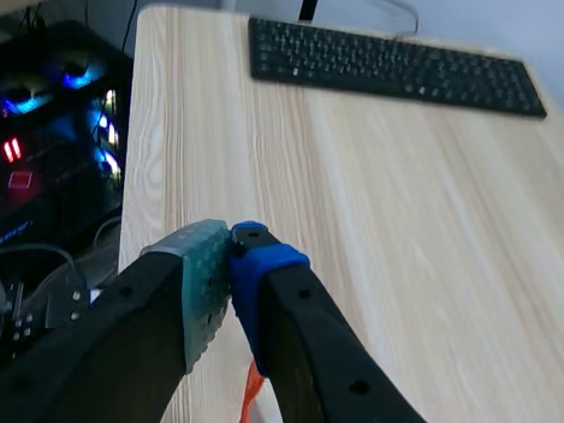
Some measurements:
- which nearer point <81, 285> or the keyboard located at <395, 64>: point <81, 285>
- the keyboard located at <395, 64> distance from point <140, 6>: 0.658 m
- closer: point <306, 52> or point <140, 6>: point <306, 52>
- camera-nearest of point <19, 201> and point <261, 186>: point <261, 186>
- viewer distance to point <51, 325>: 0.338 m
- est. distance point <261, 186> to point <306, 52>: 0.231 m
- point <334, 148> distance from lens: 0.524 m
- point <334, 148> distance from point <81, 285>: 0.297 m
